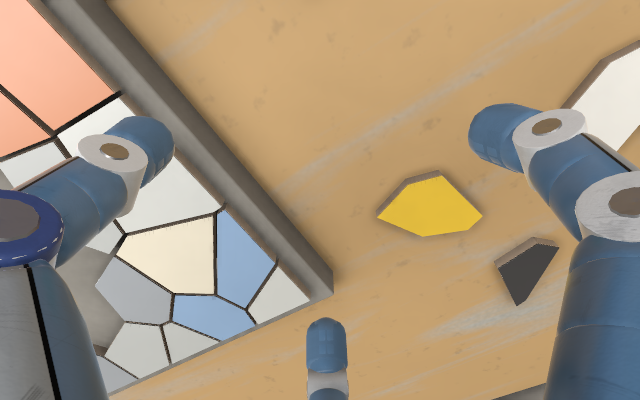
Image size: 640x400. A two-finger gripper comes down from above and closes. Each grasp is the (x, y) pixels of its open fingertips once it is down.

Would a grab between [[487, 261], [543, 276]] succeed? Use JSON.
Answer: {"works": true}

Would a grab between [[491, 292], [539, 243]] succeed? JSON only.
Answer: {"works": false, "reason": "finger_hits_object"}

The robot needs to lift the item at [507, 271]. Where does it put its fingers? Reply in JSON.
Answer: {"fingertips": [[480, 264], [548, 273]]}

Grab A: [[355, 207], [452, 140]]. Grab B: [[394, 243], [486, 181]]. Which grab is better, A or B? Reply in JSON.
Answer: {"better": "B", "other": "slips"}

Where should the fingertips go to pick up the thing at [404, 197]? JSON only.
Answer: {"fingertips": [[403, 232], [456, 168]]}

